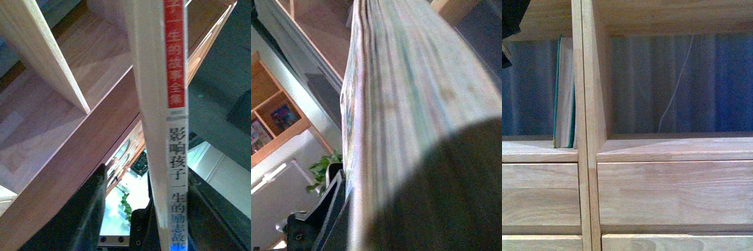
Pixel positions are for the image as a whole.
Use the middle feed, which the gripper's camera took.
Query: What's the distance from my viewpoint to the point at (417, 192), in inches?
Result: Its depth is about 3.8 inches.
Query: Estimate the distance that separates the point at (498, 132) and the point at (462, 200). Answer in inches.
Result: I'd say 1.2 inches.
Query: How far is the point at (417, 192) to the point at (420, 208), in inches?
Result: roughly 0.2 inches
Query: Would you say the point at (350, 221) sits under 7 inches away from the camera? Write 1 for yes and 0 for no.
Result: 1
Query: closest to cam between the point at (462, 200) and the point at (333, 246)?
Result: The nearer one is the point at (333, 246).
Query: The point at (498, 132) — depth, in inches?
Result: Roughly 4.2 inches from the viewpoint.
